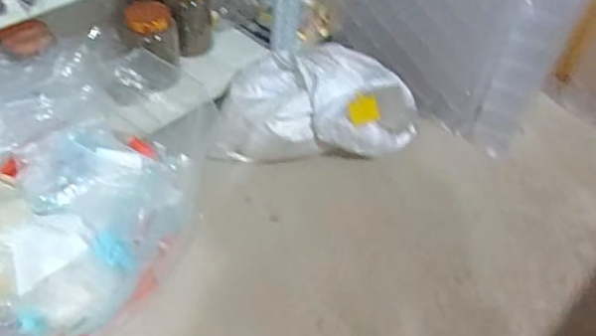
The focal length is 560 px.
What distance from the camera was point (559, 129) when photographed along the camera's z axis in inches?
69.84

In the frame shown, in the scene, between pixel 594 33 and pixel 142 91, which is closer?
pixel 142 91

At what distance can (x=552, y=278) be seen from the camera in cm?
147.6

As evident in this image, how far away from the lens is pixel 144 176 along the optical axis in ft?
3.966

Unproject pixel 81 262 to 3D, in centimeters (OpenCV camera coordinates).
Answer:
(-44.2, 19.4, 114.6)

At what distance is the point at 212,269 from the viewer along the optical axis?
145.0 centimetres

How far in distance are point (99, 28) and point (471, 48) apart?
106.7cm

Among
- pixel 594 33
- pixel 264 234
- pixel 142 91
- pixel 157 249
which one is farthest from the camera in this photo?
pixel 594 33

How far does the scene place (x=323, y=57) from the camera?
66.05 inches

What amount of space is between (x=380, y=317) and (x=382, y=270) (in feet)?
0.469

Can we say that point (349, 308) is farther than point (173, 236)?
Yes

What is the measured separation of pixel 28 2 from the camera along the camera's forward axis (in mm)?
1122

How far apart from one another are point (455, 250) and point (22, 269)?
3.448 feet

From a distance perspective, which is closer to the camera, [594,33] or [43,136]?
[43,136]

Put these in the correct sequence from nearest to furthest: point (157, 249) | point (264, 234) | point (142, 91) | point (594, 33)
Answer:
1. point (157, 249)
2. point (142, 91)
3. point (264, 234)
4. point (594, 33)

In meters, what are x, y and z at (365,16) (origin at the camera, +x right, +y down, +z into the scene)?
(0.218, -0.492, 1.820)

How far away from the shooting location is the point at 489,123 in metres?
1.772

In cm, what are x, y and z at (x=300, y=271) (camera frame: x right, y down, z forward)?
(0.7, 27.7, 149.6)

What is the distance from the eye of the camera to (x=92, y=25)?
4.988ft

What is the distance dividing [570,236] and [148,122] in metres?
1.249

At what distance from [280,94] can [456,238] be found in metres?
0.642

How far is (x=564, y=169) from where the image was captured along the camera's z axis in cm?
182.0

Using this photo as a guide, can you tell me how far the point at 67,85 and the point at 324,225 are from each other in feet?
2.504
